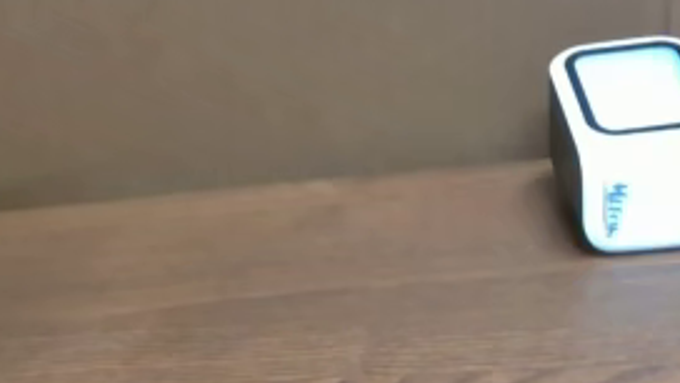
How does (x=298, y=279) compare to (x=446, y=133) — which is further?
(x=446, y=133)

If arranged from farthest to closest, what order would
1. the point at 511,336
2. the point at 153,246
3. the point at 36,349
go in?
the point at 153,246 → the point at 36,349 → the point at 511,336

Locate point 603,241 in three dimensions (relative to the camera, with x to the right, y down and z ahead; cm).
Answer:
(14.9, 3.0, 47.9)

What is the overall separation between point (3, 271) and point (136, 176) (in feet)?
0.50

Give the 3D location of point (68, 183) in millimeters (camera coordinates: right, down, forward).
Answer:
(-231, -7, 679)

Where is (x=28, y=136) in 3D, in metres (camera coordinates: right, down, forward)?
(-0.259, -0.046, 0.664)

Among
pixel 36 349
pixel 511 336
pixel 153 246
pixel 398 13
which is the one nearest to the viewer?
pixel 511 336

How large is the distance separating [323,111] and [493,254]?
7.78 inches

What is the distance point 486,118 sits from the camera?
0.63 meters

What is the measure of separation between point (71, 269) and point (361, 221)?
20.2 centimetres

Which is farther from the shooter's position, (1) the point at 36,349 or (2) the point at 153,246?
(2) the point at 153,246

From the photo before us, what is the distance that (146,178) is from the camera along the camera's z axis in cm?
67.1

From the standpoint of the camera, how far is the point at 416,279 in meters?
0.48

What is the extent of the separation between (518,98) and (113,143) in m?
0.32

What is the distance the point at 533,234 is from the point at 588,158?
0.07 meters

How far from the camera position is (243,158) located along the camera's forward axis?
2.153 ft

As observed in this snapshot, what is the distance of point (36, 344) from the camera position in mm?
459

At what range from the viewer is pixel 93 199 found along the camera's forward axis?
68.4 cm

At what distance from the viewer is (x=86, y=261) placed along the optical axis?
0.55 meters

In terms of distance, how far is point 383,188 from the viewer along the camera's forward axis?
0.60 meters

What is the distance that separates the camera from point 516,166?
614mm

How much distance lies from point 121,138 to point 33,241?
0.12 meters
